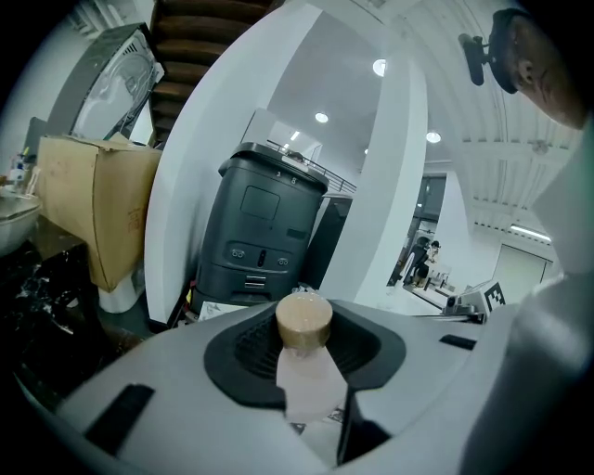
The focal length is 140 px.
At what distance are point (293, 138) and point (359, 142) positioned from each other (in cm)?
276.6

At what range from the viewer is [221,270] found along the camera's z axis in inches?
23.68

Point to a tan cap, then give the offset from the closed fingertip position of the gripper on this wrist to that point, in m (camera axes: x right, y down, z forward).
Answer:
(303, 319), offset (-0.004, 0.006, -0.021)

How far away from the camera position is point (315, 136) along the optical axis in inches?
200.56

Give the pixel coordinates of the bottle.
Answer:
(309, 377)

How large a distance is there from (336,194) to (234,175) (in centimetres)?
72.6

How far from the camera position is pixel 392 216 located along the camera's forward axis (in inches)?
19.83

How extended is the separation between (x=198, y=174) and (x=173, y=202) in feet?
0.796

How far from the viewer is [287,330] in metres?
0.086

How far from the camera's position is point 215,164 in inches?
32.26

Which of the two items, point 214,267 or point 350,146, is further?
point 350,146

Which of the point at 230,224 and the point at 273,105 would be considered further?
the point at 273,105

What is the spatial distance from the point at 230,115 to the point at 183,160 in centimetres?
52.5

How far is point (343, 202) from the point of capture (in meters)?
0.925

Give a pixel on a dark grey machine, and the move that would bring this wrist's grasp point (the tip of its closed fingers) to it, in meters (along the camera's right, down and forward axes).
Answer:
(260,230), offset (-0.183, -0.069, 0.525)

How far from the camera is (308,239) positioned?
79.9 cm

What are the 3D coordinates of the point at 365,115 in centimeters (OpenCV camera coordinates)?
(228.6, -406.0, 367.3)

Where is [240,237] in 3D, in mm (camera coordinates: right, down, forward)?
(-259, 18, 608)

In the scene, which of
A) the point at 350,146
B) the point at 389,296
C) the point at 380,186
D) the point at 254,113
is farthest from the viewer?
the point at 350,146

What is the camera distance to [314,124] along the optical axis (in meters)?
4.618
